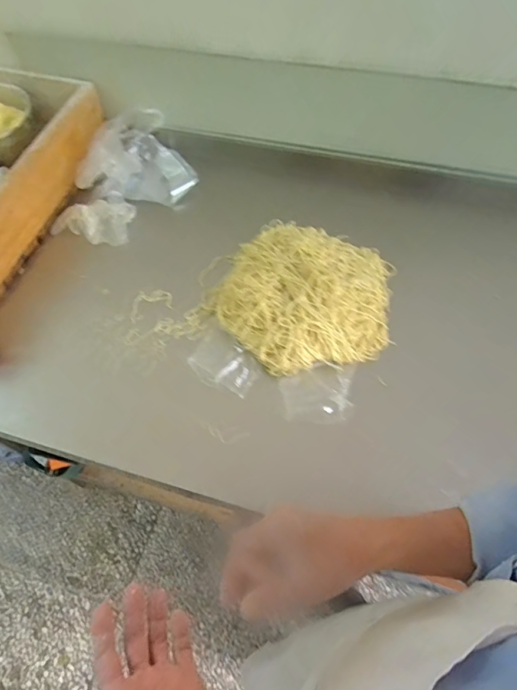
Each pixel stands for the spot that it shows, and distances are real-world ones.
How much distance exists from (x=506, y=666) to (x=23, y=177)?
3.352 ft

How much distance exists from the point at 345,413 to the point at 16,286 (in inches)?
29.31

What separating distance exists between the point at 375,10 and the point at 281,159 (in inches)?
14.00

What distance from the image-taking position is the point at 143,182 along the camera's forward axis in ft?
3.33

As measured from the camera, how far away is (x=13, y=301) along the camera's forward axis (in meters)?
0.87

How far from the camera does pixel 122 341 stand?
2.595 ft

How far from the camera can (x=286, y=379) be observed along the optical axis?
2.428 ft

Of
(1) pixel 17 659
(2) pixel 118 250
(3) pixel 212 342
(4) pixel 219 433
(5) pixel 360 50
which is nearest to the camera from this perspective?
(4) pixel 219 433

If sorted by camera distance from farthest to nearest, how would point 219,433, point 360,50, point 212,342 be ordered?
point 360,50 → point 212,342 → point 219,433

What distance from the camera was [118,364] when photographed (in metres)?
0.76

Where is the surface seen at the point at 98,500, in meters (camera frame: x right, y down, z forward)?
(-0.553, 0.537, 1.373)

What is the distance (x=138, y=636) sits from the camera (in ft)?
1.17

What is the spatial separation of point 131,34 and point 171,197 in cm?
33.7

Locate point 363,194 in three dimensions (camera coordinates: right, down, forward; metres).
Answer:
(0.262, -0.373, 1.047)

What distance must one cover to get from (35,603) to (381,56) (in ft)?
5.87

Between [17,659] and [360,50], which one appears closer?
[360,50]

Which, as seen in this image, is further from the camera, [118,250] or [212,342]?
[118,250]

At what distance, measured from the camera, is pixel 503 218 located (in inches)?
37.95

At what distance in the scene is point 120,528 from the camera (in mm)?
1325

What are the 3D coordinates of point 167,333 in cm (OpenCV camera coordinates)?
(-18.1, -2.2, 80.8)

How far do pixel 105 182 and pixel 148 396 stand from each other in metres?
0.54

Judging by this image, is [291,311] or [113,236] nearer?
[291,311]

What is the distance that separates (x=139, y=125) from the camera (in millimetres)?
1001
